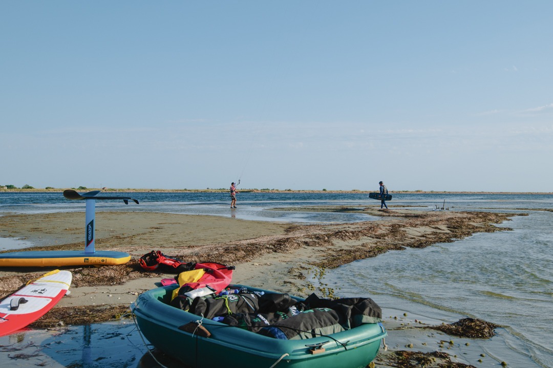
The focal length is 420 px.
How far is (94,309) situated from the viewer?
277 inches

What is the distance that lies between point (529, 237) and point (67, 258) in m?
18.7

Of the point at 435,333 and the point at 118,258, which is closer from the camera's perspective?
the point at 435,333

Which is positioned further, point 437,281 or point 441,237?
point 441,237

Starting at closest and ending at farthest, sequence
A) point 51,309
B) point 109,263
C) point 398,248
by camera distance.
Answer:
1. point 51,309
2. point 109,263
3. point 398,248

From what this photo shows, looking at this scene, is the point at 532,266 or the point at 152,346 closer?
the point at 152,346

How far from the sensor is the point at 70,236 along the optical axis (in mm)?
16109

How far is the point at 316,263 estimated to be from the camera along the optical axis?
1187cm

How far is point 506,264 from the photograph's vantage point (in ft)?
40.1

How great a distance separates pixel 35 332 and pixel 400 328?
5397 mm

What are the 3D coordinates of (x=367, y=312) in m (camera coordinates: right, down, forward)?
(1.06, 1.50, 4.91)

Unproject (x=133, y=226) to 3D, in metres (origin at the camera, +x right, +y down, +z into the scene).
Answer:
(-6.72, 1.99, 19.70)

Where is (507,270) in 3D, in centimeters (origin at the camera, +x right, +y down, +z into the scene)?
(633, 237, 1149)

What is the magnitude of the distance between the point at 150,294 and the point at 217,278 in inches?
62.6

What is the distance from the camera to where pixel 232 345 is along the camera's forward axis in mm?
4297

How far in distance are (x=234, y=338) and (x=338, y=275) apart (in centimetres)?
658

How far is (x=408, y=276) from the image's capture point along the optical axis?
10.6 metres

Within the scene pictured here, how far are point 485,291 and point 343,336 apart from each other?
20.2ft

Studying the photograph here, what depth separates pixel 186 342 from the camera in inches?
185

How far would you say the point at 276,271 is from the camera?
34.2ft

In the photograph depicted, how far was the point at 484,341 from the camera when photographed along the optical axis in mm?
6055

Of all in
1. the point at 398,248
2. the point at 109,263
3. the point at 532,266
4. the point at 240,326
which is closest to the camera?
the point at 240,326

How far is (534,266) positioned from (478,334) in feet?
23.4
